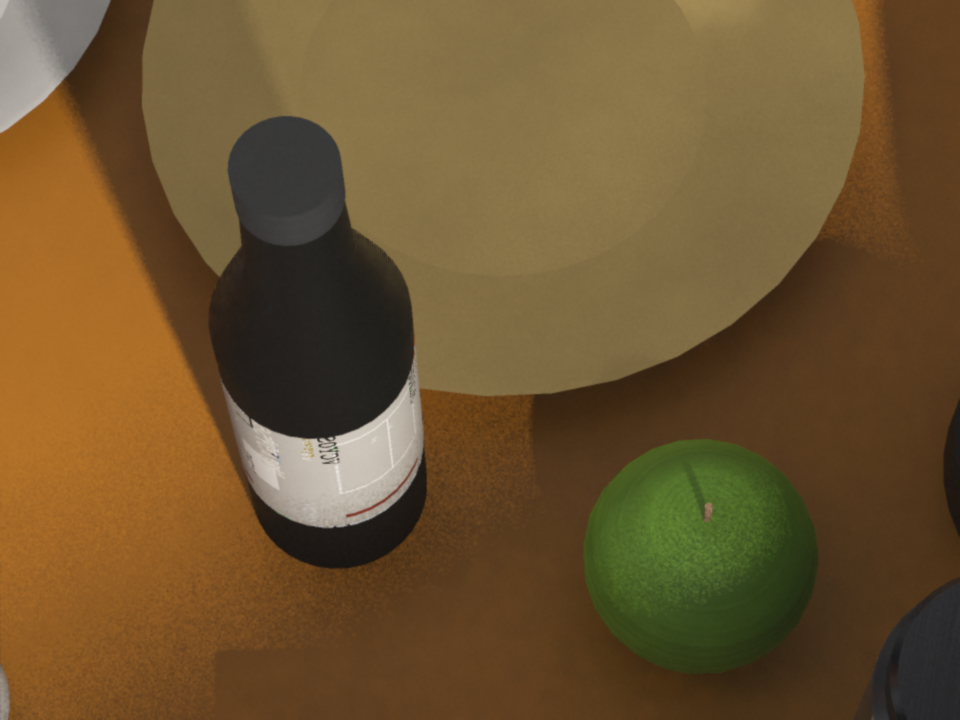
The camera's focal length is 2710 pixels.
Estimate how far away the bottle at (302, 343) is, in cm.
78.6
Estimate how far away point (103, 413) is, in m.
0.935
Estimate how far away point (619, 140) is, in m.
0.971
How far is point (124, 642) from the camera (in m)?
0.901
